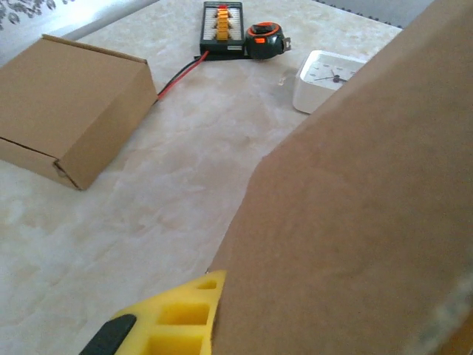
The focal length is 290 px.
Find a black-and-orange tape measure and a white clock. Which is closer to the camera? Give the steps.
Black-and-orange tape measure: pixel (264, 38), depth ≈ 39.7 cm
White clock: pixel (325, 78), depth ≈ 35.8 cm
Comparison: 35.8 < 39.7
Answer: white clock
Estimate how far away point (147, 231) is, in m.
0.269
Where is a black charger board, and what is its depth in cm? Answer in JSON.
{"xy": [222, 21], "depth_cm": 45.3}
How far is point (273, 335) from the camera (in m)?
0.057
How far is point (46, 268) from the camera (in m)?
0.246
